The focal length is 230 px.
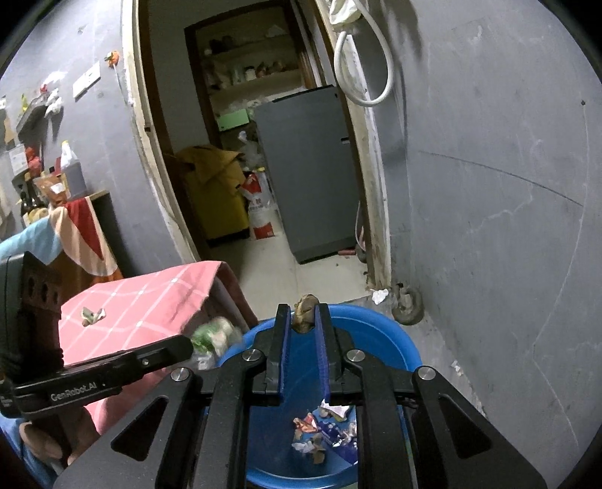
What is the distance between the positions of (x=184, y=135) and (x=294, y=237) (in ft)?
4.439

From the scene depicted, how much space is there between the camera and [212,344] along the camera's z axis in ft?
0.488

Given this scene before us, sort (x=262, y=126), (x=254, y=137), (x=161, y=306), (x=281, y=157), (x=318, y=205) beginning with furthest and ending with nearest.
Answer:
(x=254, y=137)
(x=318, y=205)
(x=281, y=157)
(x=262, y=126)
(x=161, y=306)

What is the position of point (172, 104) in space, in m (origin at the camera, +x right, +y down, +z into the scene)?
(-1.063, -1.240, 1.448)

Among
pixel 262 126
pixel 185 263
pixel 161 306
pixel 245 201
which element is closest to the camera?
pixel 161 306

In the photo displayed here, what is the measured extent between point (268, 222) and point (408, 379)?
165.2cm

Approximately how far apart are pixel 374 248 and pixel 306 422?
662 millimetres

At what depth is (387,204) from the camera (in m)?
0.738

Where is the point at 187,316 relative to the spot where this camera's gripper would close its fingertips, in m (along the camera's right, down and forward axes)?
(-0.150, 0.052, 0.145)

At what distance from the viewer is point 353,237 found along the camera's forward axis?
1.215 metres

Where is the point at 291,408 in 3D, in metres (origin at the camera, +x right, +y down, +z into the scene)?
(-0.014, 0.317, 0.388)

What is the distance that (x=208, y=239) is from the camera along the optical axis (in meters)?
1.776

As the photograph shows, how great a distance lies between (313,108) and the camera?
2.987 ft

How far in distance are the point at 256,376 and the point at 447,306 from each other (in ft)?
2.366

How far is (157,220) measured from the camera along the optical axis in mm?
720

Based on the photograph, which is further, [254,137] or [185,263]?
[254,137]

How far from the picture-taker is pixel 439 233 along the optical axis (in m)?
0.579

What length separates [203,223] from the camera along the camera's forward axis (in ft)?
5.573

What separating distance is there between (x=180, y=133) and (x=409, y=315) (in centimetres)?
202.3

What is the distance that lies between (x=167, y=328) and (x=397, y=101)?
0.802 m

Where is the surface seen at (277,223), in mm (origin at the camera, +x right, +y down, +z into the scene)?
(-155, -199, 1712)

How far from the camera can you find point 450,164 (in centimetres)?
44.2

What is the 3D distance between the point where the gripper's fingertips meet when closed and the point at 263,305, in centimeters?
97.9

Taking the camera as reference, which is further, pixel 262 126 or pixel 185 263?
pixel 262 126

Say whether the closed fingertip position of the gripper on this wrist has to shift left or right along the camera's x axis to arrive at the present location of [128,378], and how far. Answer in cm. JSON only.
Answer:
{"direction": "left", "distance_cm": 9.7}

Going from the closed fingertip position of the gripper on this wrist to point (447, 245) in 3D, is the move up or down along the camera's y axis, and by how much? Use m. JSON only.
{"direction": "up", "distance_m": 0.051}

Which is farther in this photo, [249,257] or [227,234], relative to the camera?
[227,234]
